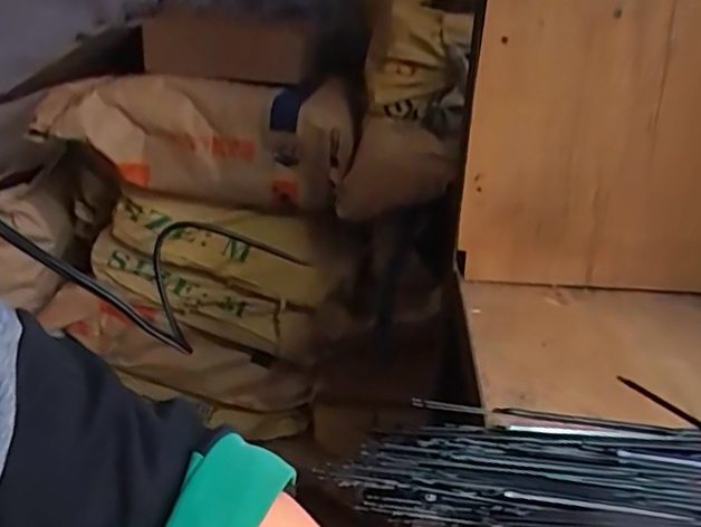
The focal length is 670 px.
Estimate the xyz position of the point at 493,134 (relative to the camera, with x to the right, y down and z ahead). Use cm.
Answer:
(18.7, -16.8, 87.1)

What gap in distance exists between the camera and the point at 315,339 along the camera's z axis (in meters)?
1.212

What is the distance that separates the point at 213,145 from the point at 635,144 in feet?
2.044

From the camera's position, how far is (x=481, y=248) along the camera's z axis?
70.1cm

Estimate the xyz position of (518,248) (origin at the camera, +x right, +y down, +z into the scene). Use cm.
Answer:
(17.1, -1.5, 68.3)

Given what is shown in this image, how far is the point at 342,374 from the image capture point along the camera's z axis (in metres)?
1.232

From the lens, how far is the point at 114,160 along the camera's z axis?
107.2 centimetres

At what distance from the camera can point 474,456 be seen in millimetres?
407

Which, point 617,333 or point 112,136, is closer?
point 617,333

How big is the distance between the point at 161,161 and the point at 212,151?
85mm

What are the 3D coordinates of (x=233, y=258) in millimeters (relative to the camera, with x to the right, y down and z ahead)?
(-204, -9, 1172)

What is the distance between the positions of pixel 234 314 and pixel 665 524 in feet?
3.152

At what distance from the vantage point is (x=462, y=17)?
3.044 feet

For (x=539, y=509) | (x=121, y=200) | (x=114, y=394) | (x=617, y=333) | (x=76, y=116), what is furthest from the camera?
(x=121, y=200)

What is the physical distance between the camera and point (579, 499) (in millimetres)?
381

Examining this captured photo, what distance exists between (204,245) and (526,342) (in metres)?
0.717

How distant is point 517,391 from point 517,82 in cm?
36.0

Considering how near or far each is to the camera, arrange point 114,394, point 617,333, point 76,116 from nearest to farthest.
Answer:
point 114,394, point 617,333, point 76,116

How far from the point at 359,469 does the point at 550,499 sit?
0.109m

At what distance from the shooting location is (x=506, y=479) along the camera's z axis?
389mm

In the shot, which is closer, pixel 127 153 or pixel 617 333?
pixel 617 333

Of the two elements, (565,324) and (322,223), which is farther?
(322,223)

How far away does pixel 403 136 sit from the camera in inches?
42.17
